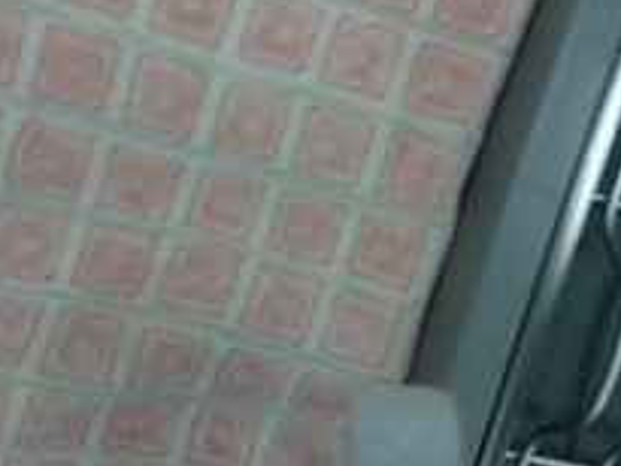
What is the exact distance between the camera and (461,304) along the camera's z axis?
0.770 ft

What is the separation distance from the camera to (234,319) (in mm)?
238

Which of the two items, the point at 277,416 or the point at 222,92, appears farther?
the point at 277,416

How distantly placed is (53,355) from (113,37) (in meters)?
0.080

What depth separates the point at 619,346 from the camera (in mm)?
284

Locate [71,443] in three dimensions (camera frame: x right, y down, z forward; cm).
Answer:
(-6.2, 5.4, 24.3)

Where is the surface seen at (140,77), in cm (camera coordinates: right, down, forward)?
(-4.1, -3.8, 22.3)

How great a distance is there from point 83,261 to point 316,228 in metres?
0.059

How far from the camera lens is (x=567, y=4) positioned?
226mm

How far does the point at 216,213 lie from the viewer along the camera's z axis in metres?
0.238

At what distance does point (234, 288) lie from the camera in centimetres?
23.8

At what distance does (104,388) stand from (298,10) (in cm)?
10.7

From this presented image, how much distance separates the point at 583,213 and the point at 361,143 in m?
0.058

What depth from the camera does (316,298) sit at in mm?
241

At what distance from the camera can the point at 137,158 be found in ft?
0.752

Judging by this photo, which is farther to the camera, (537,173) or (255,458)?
(255,458)

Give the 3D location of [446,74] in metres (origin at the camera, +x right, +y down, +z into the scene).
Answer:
(0.035, -0.040, 0.233)

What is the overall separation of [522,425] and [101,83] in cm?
20.0

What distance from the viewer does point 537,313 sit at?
23.3cm

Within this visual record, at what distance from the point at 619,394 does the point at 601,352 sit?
0.062ft

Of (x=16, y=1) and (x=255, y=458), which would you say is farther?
(x=255, y=458)
